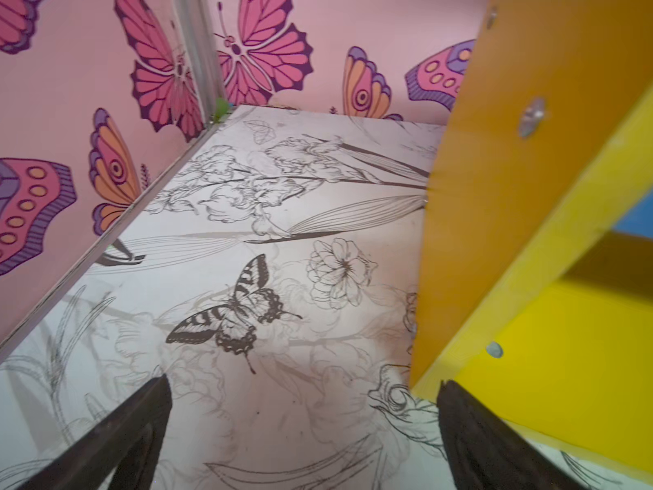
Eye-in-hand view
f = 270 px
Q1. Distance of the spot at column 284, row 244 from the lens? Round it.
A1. Approx. 24 centimeters

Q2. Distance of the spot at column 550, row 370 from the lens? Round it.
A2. Approx. 17 centimeters

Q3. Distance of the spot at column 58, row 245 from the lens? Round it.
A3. Approx. 25 centimeters

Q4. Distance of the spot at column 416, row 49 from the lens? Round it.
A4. Approx. 36 centimeters

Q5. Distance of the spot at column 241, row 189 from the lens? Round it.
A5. Approx. 28 centimeters

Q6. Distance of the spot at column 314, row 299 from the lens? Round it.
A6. Approx. 21 centimeters

